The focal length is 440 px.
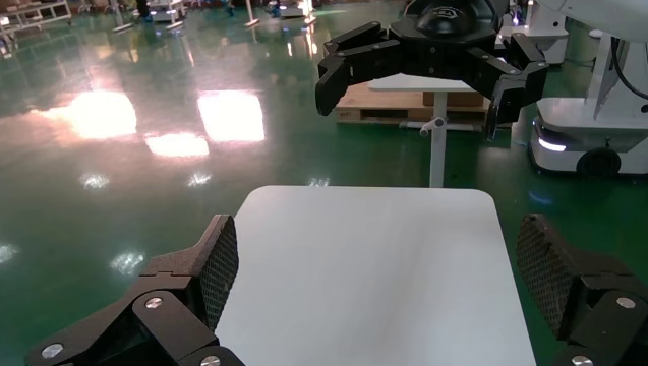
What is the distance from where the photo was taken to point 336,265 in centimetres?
71.1

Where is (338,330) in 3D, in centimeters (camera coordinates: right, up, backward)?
(2.0, -20.4, -60.0)

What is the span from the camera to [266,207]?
0.848m

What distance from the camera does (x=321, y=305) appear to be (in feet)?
2.102

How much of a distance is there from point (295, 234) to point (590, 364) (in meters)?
0.710

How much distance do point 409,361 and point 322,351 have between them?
0.372 ft

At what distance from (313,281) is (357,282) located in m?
0.068

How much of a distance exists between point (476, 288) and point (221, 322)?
0.384 m

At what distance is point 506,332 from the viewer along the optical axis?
593 mm

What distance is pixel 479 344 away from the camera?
22.82 inches

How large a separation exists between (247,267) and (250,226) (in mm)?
109

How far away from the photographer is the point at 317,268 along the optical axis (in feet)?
2.322

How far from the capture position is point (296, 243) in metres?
0.760

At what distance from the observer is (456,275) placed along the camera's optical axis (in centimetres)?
69.2

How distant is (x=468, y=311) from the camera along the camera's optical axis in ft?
2.061

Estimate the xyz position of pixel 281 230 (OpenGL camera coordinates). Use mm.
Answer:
(-75, -85, -789)

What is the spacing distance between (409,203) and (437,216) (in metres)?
0.063

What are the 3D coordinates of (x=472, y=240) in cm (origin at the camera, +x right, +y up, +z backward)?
(26.3, -10.2, -76.9)
